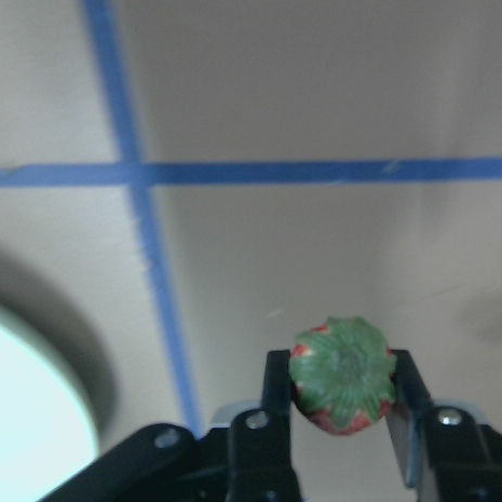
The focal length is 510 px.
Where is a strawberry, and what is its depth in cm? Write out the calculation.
Position in the image: (341, 358)
Edges: (342, 319), (342, 434)
Apparent span = 434 − 319 = 115 px
Physical span ≈ 3.0 cm
Depth = focal length × physical span / apparent span = 510 × 3.0 / 115 = 13.3 cm
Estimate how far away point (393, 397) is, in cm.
13.3
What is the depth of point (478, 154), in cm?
19.5
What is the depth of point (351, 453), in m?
0.285
